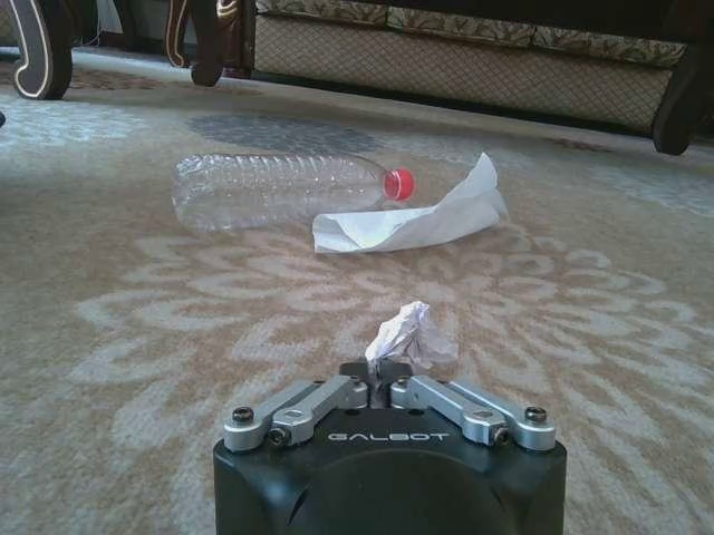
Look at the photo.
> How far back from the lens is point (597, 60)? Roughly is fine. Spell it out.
one hundred sixty-five centimetres
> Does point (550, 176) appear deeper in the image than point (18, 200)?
yep
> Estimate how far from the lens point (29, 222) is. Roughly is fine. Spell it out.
thirty-four centimetres
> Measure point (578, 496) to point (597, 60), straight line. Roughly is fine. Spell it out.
one hundred ninety-two centimetres
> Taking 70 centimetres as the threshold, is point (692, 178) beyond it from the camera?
yep
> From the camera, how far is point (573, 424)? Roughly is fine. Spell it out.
twenty-one centimetres
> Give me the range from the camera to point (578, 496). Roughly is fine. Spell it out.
eighteen centimetres
